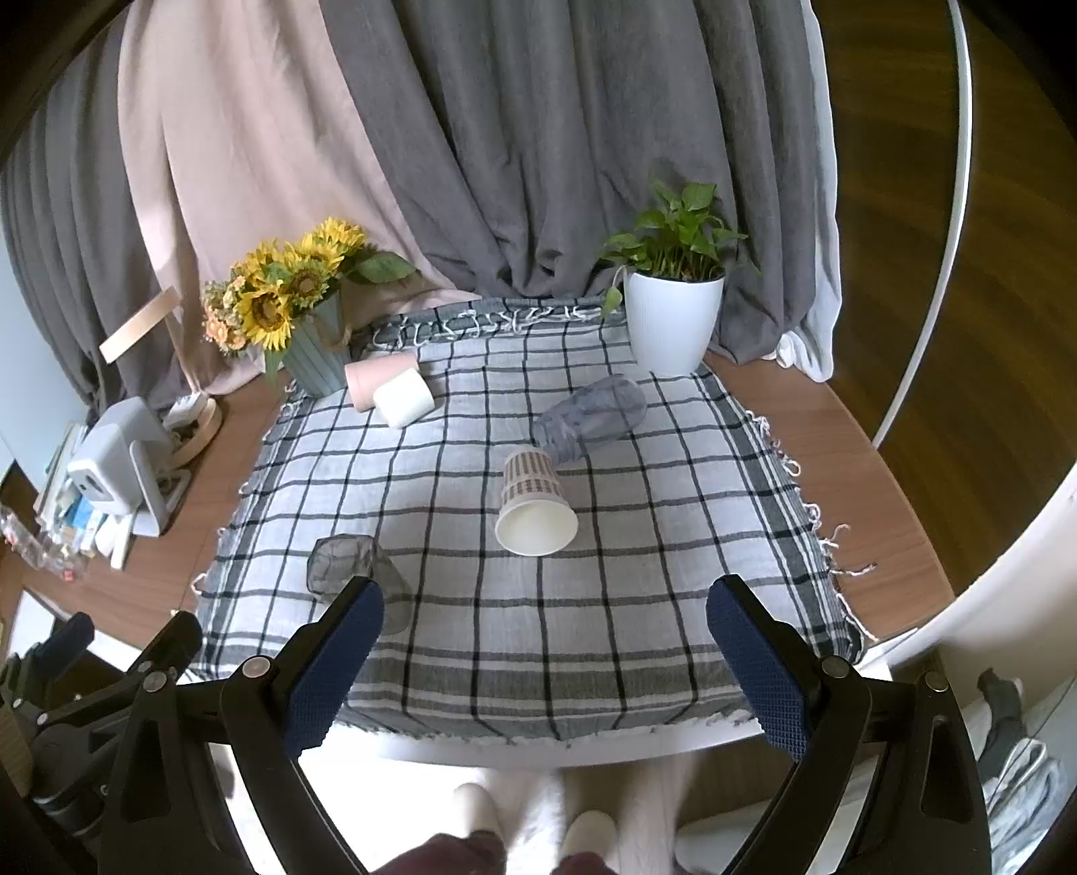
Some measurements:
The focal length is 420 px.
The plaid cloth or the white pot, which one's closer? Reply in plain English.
That's the plaid cloth.
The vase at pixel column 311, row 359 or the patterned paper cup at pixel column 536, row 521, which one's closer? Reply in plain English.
That's the patterned paper cup.
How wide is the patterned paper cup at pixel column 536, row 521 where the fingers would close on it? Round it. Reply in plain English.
That'd be about 0.06 m.
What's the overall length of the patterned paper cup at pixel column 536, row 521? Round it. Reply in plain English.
I'd guess 0.10 m.
